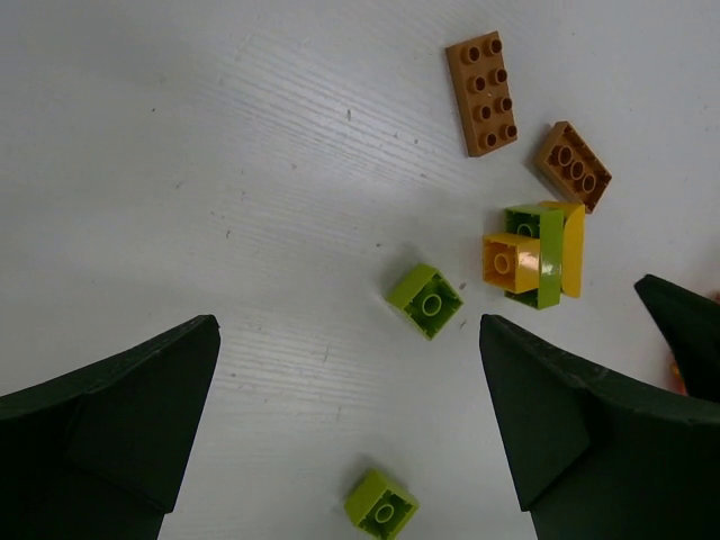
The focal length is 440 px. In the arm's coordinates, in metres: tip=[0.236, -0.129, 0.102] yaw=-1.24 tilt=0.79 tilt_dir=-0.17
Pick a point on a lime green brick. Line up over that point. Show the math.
Lime green brick: pixel (536, 222)
Spot straight below the gripper: (274, 273)
Error right in the picture ≈ 0.161 m
Error up in the picture ≈ 0.022 m
Picture right, in the arm's axes = (cos(yaw), sin(yaw)) = (cos(-1.24), sin(-1.24)) = (0.325, -0.946)
Picture up, in the arm's axes = (-sin(yaw), cos(yaw)) = (0.946, 0.325)
Move = error right · picture right + error up · picture up = 0.161 · (0.325, -0.946) + 0.022 · (0.946, 0.325) = (0.073, -0.145) m
Target = tip + move = (0.236, -0.129) + (0.073, -0.145) = (0.309, -0.274) m
Distance to move = √(0.073² + (-0.145)²) = 0.162 m
Lined up before the move (within 0.02 m)? 0.162 ≥ 0.02, so no
